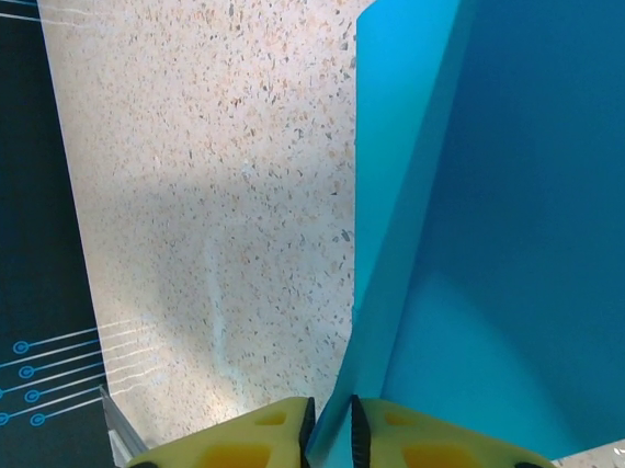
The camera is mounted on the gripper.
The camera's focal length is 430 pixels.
What's the along-axis gap between the gripper tips and the creased teal paper sheet @ column 411, row 34, in cm? Roughly is fine. Just the number.
Answer:
7
For the creased teal paper sheet @ column 411, row 34, what's the left/right correction for the gripper, in cm? Roughly is fine.
Answer:
2 to the right
Find the gripper-frame vertical offset from the pointing axis to the creased teal paper sheet @ column 411, row 34. (Unit: cm) Roughly is fine.
Answer:
8 up
